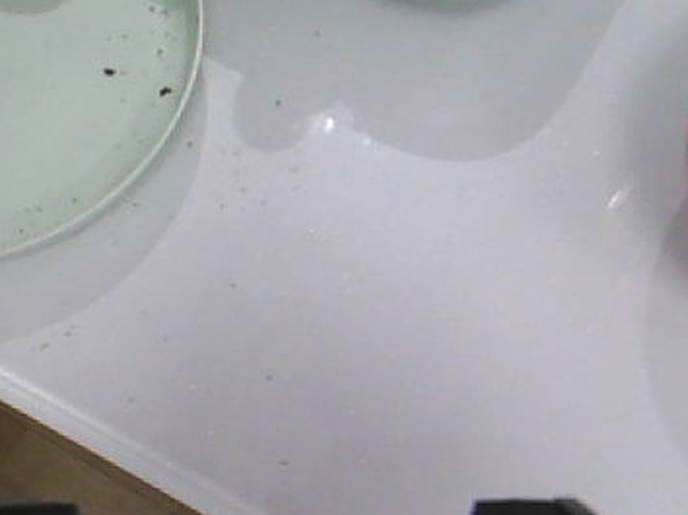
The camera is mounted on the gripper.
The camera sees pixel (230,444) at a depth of 32.0 cm.
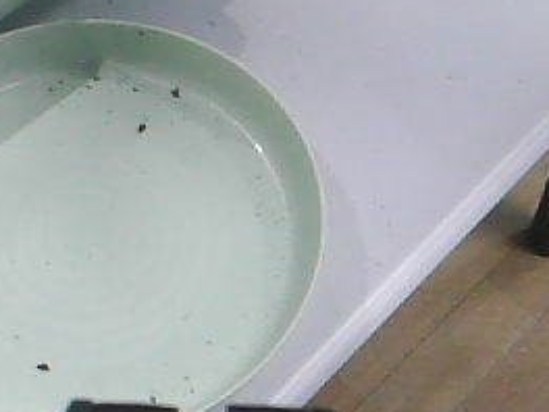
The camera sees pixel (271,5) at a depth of 46.7 cm.
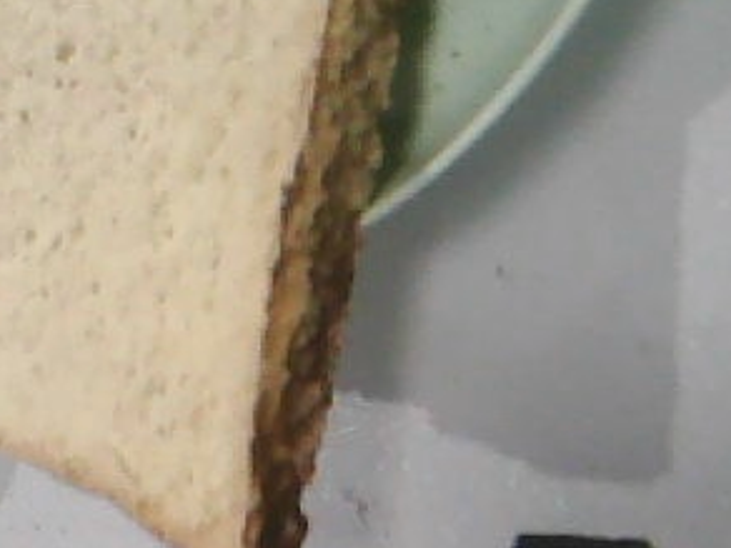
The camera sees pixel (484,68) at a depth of 16.8 cm.
